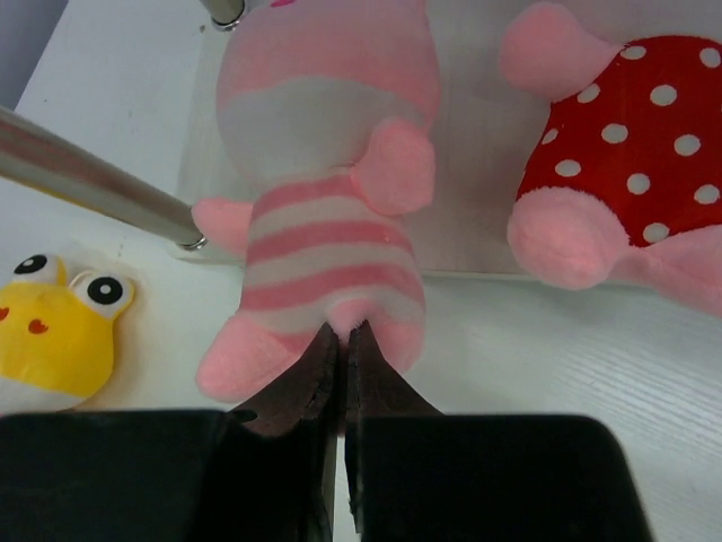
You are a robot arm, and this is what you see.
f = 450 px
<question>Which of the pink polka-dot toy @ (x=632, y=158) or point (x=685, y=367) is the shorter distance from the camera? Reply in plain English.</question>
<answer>Should be the pink polka-dot toy @ (x=632, y=158).</answer>
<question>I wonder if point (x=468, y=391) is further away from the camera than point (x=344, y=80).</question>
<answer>yes</answer>
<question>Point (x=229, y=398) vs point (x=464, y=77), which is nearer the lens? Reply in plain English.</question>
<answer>That would be point (x=229, y=398).</answer>
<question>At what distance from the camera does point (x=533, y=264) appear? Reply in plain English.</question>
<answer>15.9 centimetres from the camera.</answer>
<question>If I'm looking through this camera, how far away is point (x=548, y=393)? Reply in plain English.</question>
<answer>It's about 26.9 centimetres away.</answer>
